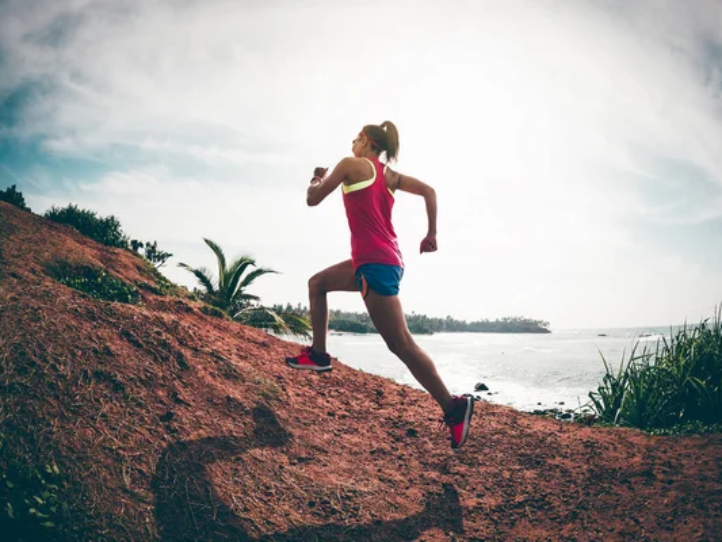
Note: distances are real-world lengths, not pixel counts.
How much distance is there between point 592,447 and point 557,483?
67 centimetres

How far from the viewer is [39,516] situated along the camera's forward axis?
216 cm

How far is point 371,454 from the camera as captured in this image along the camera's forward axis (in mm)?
3581

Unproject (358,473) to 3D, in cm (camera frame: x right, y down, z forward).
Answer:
(-2, 155, 324)

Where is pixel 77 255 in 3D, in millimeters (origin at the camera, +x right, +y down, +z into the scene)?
(-3647, -203, 5614)

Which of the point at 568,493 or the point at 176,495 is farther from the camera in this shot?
the point at 568,493

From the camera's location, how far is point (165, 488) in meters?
2.61

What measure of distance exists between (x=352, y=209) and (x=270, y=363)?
2455 mm

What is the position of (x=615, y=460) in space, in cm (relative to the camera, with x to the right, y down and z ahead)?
(209, 155, 339)

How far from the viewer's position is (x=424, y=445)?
3856 millimetres

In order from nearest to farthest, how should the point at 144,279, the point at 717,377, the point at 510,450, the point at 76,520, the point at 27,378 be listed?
the point at 76,520 → the point at 27,378 → the point at 510,450 → the point at 717,377 → the point at 144,279

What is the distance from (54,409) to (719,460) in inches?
188

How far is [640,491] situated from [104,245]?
27.7 ft

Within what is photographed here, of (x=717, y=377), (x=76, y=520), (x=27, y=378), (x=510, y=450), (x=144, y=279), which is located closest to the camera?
(x=76, y=520)

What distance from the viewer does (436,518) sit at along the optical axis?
2872 millimetres

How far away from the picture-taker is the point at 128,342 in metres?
3.72

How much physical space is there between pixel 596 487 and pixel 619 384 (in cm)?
243

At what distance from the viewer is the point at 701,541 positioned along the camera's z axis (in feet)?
7.78

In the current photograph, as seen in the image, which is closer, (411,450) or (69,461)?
(69,461)

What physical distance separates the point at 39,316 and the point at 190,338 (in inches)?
50.2

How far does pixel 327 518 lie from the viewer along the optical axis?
2.73 meters

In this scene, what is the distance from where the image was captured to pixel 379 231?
3.24 meters

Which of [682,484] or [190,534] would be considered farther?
[682,484]
